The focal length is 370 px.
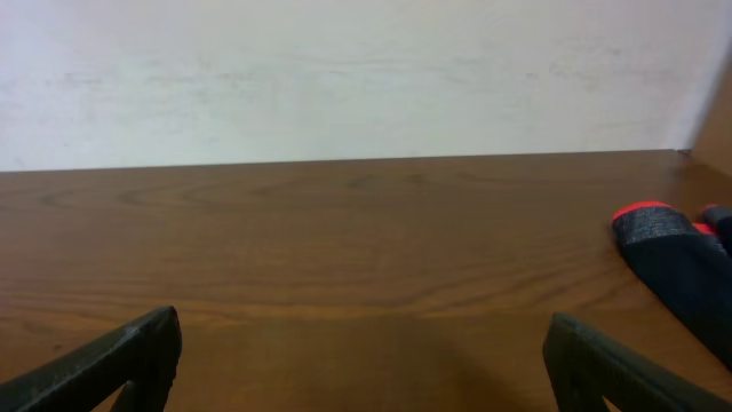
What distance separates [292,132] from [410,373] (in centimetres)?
42.2

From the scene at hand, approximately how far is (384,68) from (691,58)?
1.502 feet

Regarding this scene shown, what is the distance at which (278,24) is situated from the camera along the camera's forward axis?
0.511 metres

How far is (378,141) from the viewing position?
0.602m

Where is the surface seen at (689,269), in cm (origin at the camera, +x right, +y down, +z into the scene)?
(29.2, 5.8, 32.8)

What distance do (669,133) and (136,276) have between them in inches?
31.33

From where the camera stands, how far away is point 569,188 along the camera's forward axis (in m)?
0.518

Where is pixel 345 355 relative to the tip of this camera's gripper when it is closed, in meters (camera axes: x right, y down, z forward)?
(-0.013, 0.084, 0.196)

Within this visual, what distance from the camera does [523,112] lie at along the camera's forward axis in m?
0.585

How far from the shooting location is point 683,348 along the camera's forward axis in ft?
0.943

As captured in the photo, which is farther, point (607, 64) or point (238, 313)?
point (607, 64)

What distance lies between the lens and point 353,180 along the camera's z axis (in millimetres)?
556

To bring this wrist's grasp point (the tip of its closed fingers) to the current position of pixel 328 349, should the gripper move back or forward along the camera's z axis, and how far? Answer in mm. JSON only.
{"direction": "forward", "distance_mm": 201}

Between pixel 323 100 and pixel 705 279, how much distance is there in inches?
19.24

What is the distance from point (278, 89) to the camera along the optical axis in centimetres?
55.6

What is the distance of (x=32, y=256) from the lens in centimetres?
41.0

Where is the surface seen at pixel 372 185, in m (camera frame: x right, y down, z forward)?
(0.014, -0.026, 0.536)

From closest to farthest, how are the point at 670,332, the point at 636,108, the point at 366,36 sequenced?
1. the point at 670,332
2. the point at 366,36
3. the point at 636,108

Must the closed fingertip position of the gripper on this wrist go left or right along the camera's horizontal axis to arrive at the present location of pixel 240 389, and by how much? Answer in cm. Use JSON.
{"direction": "left", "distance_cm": 8.8}

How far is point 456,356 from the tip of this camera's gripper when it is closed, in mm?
223

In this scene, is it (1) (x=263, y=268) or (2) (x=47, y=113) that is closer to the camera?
(1) (x=263, y=268)

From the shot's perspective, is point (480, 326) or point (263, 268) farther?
point (263, 268)

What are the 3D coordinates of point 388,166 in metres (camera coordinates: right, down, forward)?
(0.041, -0.060, 0.594)

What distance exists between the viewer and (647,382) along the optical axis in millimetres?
64

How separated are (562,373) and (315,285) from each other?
292mm

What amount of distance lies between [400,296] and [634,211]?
25.7 cm

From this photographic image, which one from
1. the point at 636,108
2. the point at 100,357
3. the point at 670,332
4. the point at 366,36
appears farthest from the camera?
the point at 636,108
